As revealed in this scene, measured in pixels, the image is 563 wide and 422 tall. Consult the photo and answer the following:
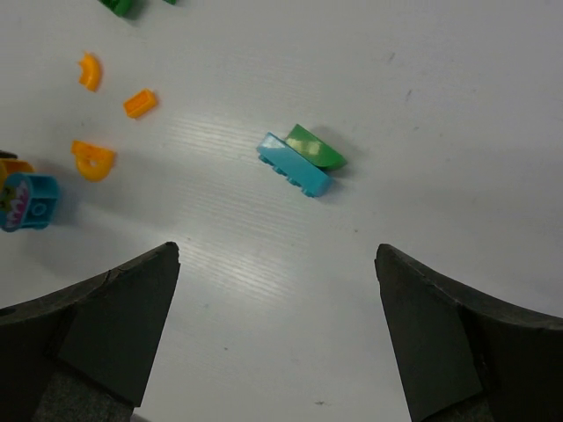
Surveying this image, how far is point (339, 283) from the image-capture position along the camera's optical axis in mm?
301

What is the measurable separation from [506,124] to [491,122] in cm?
1.1

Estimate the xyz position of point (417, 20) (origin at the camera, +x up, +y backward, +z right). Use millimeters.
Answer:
(158, -286, 108)

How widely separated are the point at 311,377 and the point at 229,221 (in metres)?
0.16

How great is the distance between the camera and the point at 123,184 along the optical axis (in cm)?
36.5

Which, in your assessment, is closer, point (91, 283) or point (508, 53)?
point (91, 283)

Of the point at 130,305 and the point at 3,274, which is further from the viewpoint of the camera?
the point at 3,274

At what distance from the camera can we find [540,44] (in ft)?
0.86

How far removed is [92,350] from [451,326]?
0.288 ft

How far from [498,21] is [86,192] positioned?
0.42 m

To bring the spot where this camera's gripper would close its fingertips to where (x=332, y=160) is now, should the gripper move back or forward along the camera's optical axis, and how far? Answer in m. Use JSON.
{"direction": "forward", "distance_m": 0.124}

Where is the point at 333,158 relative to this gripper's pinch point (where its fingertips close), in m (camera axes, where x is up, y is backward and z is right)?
(0.058, -0.124, 0.041)

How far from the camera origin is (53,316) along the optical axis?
0.07 m

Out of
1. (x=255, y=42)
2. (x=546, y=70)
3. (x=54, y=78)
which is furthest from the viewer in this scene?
(x=54, y=78)

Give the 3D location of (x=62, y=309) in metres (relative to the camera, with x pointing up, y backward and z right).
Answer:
(-0.023, -0.078, -0.052)

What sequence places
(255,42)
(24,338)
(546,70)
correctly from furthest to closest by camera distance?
1. (255,42)
2. (546,70)
3. (24,338)

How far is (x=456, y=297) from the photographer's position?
0.286ft

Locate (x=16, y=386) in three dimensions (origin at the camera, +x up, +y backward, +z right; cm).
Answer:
(-3.3, -6.4, -5.1)

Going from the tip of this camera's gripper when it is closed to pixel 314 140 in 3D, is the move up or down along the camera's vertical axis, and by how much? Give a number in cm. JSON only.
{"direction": "up", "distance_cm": 7.4}

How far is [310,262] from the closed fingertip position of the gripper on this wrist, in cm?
16.4

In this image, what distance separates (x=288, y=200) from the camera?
315 mm

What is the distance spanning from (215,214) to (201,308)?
0.09m

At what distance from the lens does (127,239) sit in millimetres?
363

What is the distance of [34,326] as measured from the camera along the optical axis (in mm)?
67

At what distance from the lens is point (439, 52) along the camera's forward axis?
28.2cm

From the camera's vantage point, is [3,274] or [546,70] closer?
[546,70]

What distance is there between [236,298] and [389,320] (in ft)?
0.72
